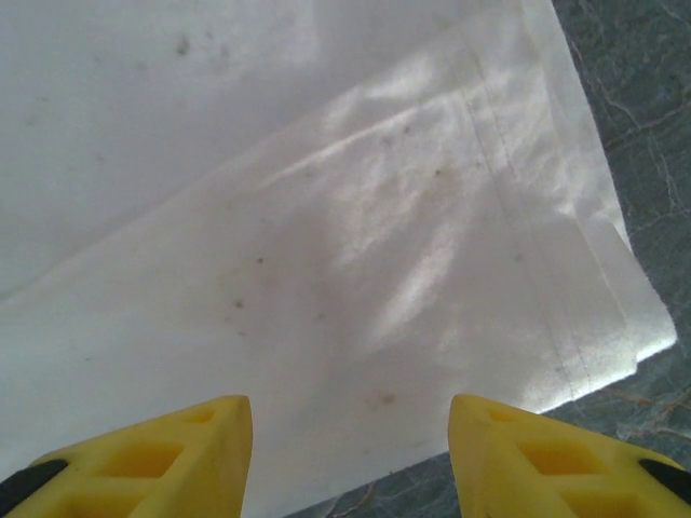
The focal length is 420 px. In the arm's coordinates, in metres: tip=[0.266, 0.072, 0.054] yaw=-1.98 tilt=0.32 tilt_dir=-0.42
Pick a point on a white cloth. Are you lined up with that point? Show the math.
White cloth: pixel (411, 248)
Going straight down, the gripper lands at: (350, 347)
Offset right in the picture ≈ 0.019 m
Offset up in the picture ≈ 0.032 m
Picture right, in the arm's axes = (cos(yaw), sin(yaw)) = (cos(-1.98), sin(-1.98)) = (-0.398, -0.917)
Picture up, in the arm's axes = (-sin(yaw), cos(yaw)) = (0.917, -0.398)
Move = offset right × picture right + offset up × picture up = 0.019 × (-0.398, -0.917) + 0.032 × (0.917, -0.398) = (0.022, -0.030) m
New position = tip + move = (0.266, 0.072) + (0.022, -0.030) = (0.288, 0.042) m
Distance to move = √(0.022² + (-0.030)²) = 0.037 m
Lined up (within 0.02 m)? 0.037 ≥ 0.02, so no
